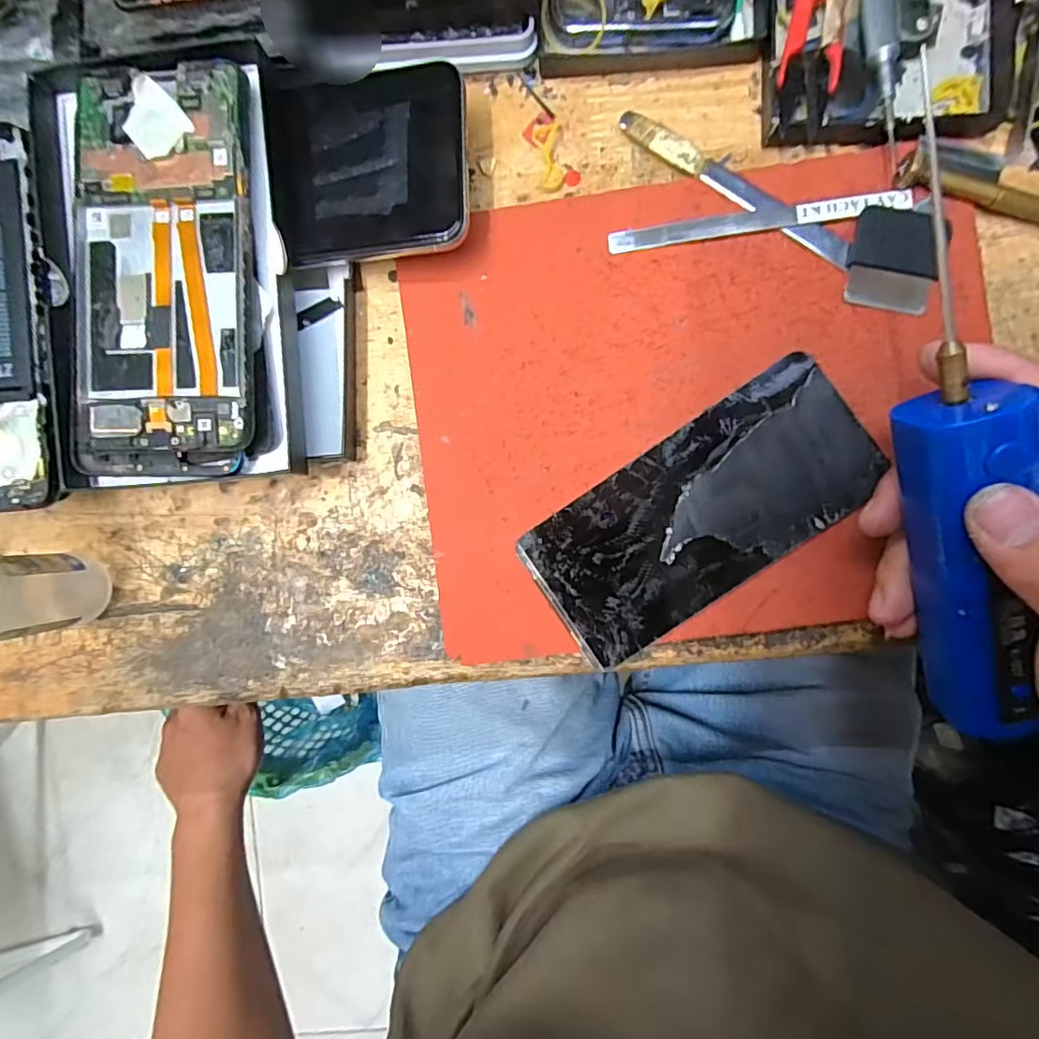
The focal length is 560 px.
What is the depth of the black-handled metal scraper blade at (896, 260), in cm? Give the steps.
Opposite edges: (891, 207), (891, 311)
Real size parallel to the image plane ~ 4.5 cm
Apparent size = 311 - 207 = 104 px
Distance = focal length * real size / apparent size = 560 * 4.5 / 104 = 24.2 cm
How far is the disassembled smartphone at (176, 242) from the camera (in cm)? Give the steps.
Opposite edges: (144, 73), (142, 472)
Real size parallel to the image plane ~ 16.3 cm
Apparent size = sqrt((144 - 142)**2 + (472 - 73)**2) = 399 px
Distance = focal length * real size / apparent size = 560 * 16.3 / 399 = 22.9 cm
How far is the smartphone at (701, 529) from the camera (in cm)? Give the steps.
Opposite edges: (556, 612), (851, 410)
Real size parallel to the image plane ~ 15.7 cm
Apparent size = sqrt((851 - 556)**2 + (612 - 410)**2) = 358 px
Distance = focal length * real size / apparent size = 560 * 15.7 / 358 = 24.6 cm
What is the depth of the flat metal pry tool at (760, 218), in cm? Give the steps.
Opposite edges: (607, 245), (913, 198)
Real size parallel to the image plane ~ 13.6 cm
Apparent size = sqrt((913 - 607)**2 + (245 - 198)**2) = 310 px
Distance = focal length * real size / apparent size = 560 * 13.6 / 310 = 24.6 cm
